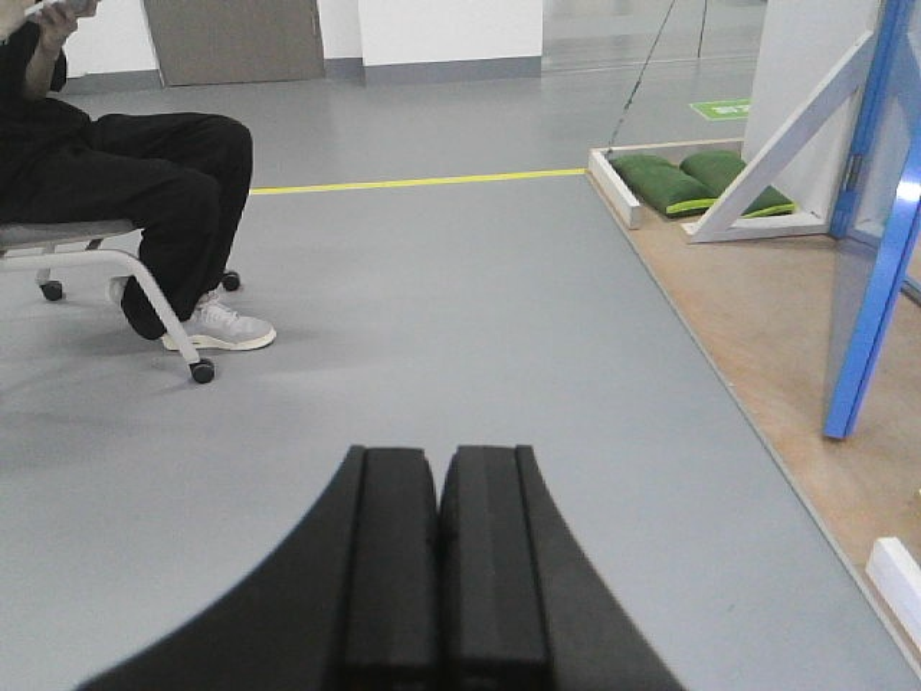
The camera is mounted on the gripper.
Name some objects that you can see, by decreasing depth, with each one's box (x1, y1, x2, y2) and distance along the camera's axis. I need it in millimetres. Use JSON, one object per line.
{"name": "green sandbag", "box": [681, 150, 794, 217], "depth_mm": 2410}
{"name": "green sandbag", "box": [609, 154, 717, 217], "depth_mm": 2352}
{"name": "white wooden frame", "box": [684, 32, 875, 242], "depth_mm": 2103}
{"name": "white sneaker", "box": [161, 292, 276, 351], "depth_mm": 1777}
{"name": "white sneaker", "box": [106, 276, 131, 307], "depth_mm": 1753}
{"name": "white block", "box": [866, 537, 921, 649], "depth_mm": 1058}

